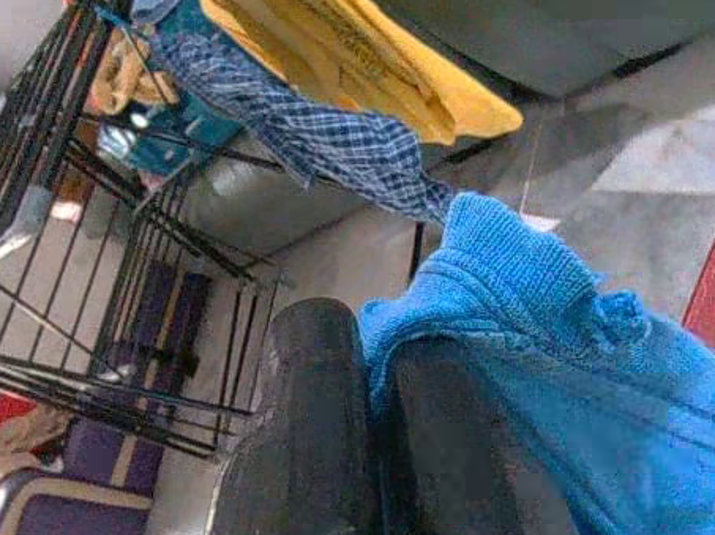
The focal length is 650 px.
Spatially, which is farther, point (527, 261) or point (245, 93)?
point (245, 93)

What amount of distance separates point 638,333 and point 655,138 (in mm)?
1065

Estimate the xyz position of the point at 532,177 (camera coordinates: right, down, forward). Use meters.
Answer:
(0.327, -0.168, 1.229)

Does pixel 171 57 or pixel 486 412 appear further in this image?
pixel 171 57

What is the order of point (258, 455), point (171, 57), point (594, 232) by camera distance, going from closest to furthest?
point (258, 455)
point (171, 57)
point (594, 232)

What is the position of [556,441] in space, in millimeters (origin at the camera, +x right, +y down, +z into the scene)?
(29, 25, 94)

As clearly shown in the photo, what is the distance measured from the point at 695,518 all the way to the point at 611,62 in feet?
3.683

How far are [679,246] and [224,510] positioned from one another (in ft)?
3.261

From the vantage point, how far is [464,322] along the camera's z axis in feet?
0.280

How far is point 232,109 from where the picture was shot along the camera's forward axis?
835mm

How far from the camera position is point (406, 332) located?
0.272 feet

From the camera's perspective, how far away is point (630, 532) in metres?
0.098

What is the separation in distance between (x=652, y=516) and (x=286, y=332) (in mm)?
64

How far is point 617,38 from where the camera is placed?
101.9cm

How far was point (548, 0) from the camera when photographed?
959 millimetres

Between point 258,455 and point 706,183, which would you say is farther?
point 706,183

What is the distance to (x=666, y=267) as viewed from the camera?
94.0 centimetres

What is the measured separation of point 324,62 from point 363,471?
93.0 cm

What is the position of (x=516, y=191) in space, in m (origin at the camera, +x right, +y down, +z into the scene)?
(0.303, -0.144, 1.250)

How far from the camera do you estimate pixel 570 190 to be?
1143 millimetres

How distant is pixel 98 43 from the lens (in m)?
0.748

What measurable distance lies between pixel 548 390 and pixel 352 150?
67.0cm

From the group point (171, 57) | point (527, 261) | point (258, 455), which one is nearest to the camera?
point (258, 455)
